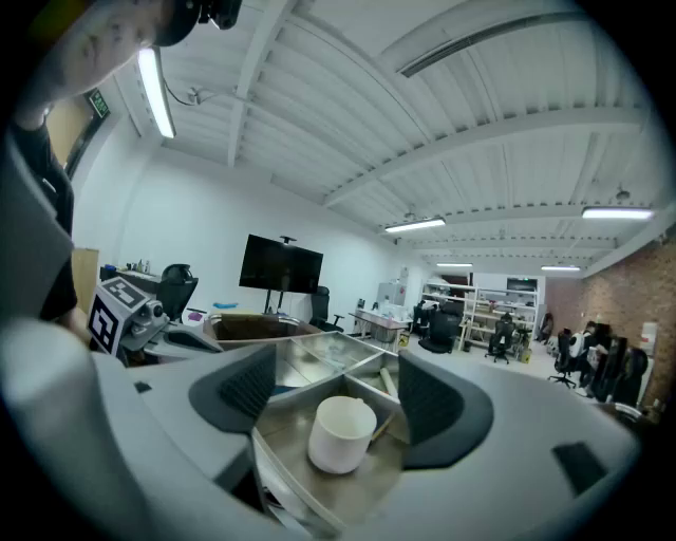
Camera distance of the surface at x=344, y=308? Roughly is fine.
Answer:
343 cm
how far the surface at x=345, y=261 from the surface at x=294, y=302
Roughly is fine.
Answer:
138 cm
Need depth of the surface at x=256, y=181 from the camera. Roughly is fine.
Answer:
239 cm
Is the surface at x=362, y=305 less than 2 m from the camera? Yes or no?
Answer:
no
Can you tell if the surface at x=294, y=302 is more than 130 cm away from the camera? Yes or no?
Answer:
yes
